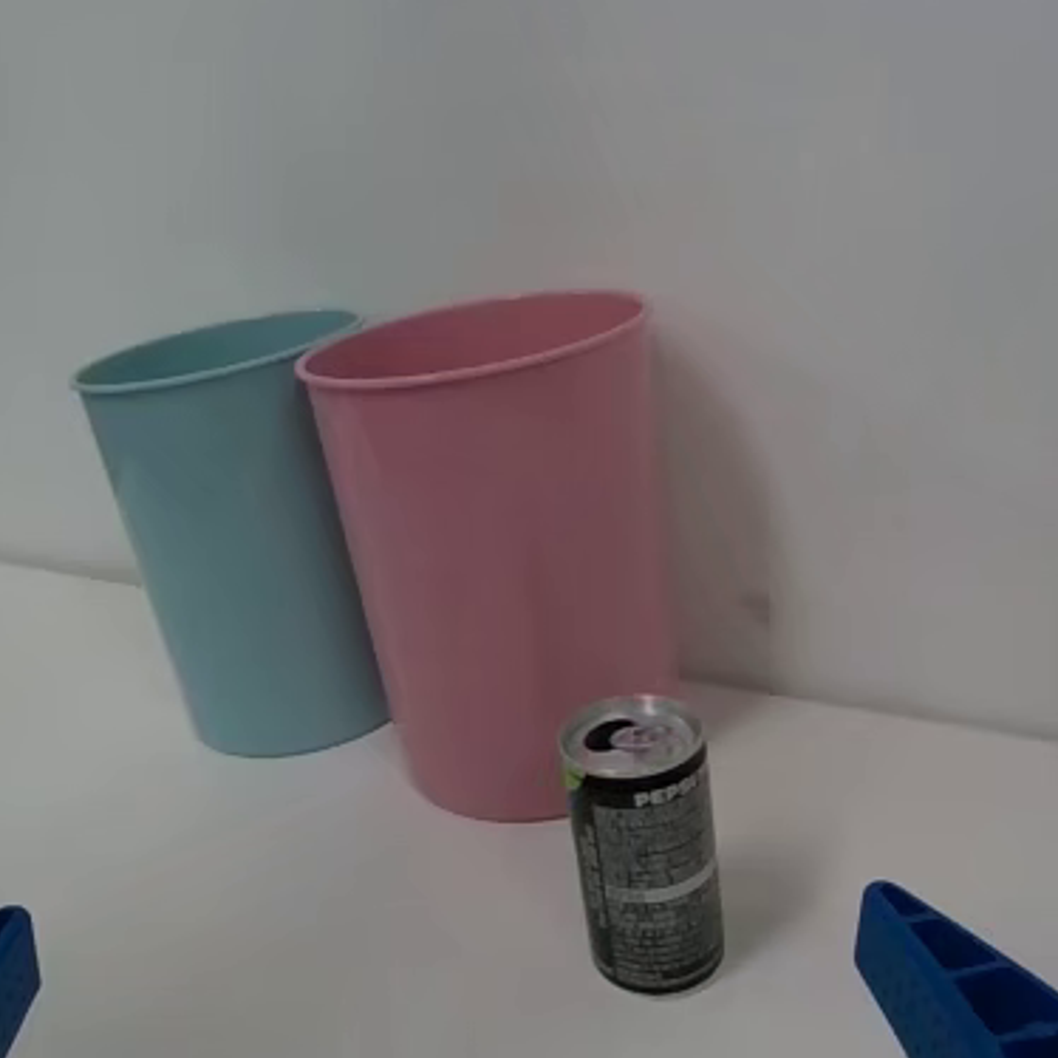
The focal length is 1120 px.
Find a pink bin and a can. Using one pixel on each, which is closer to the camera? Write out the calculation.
Pink bin: pixel (502, 507), depth ≈ 46.7 cm
Can: pixel (637, 785), depth ≈ 38.0 cm
Compare the depths: 38.0 < 46.7
Closer: can
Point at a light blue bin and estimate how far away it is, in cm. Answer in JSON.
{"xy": [224, 487], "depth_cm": 56.1}
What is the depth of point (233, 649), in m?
0.604
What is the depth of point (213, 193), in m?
0.687
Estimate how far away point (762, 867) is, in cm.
47.6
